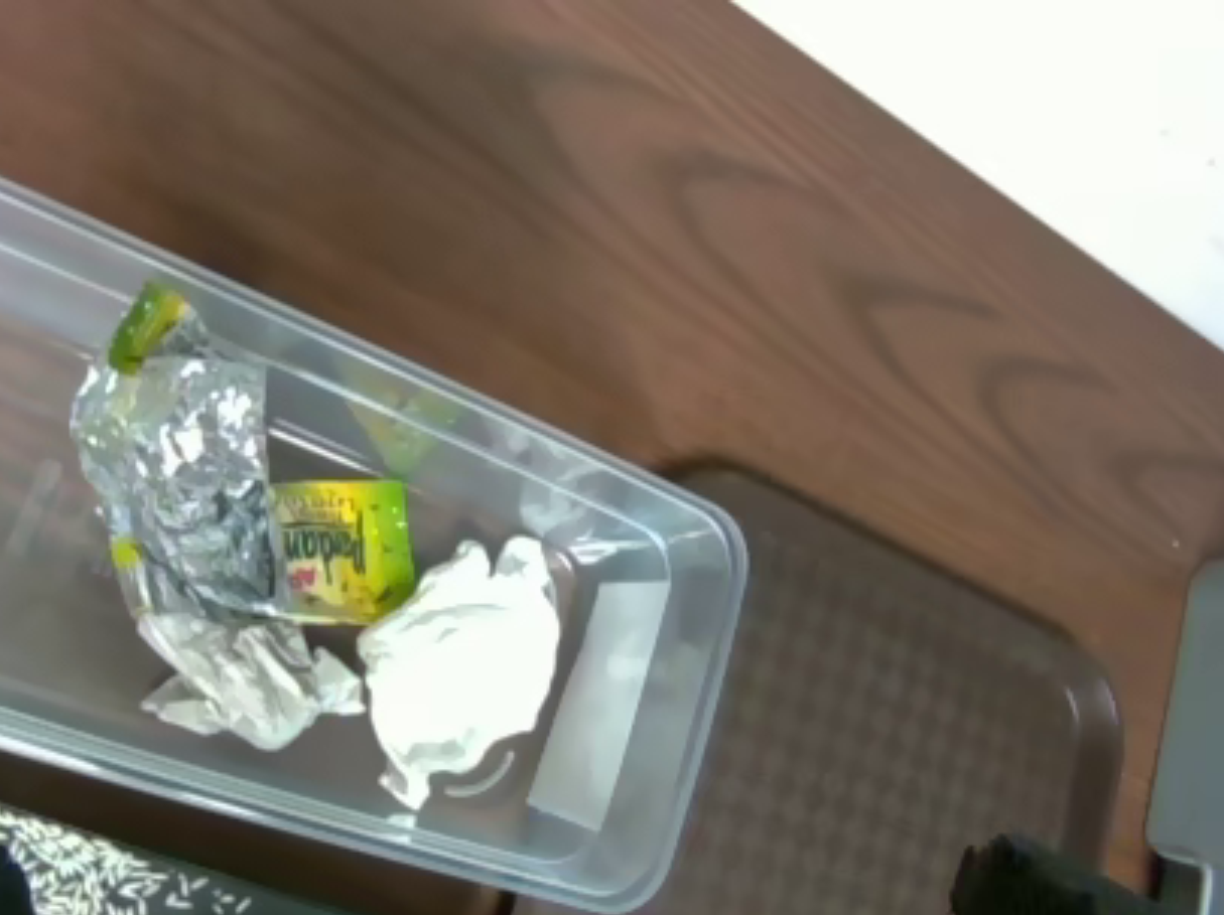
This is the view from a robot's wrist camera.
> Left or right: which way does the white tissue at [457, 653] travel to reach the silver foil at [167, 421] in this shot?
Left
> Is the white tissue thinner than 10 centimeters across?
Yes
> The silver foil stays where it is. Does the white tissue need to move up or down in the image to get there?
Up
